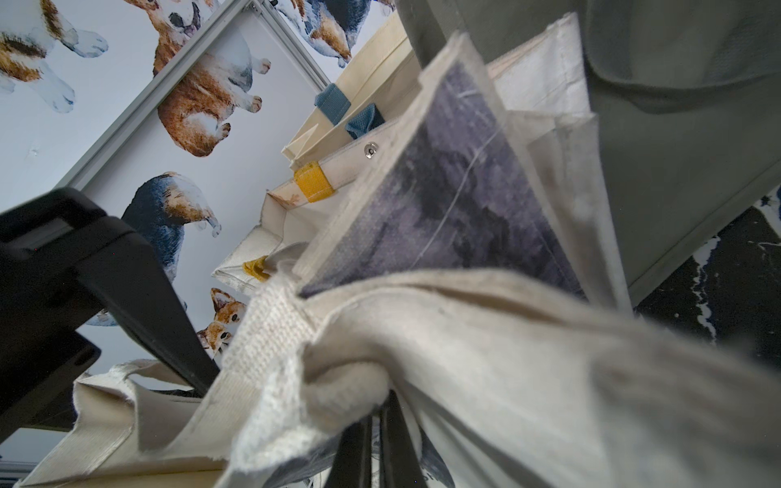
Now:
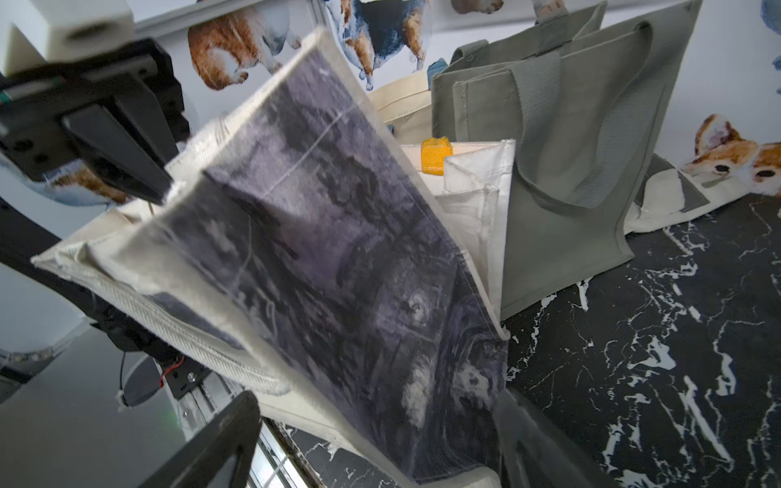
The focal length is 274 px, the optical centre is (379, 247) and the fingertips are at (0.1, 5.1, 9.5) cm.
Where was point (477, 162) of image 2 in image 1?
[513, 88]
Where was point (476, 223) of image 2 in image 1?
[562, 196]
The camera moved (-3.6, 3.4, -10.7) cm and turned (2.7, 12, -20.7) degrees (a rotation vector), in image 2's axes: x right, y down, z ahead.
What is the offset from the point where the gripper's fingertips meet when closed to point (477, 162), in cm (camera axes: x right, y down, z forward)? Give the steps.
Match in image 1: (513, 88)
Lens distortion: small
Without the rotation = (513, 88) rotated by (-2.7, -12, 20.7) degrees = (486, 159)
Disparity in x = 486 − 477 = 9 px, too small to triangulate
Depth by eye ≈ 27.0 cm
Right of the camera ≈ 9.7 cm
Down from the camera ≈ -7.8 cm
Offset = (right, down, depth) − fingertips = (9.7, -7.8, 27.0) − (0.1, 5.1, 9.5) = (9.6, -12.9, 17.5) cm
Between the fingers? no
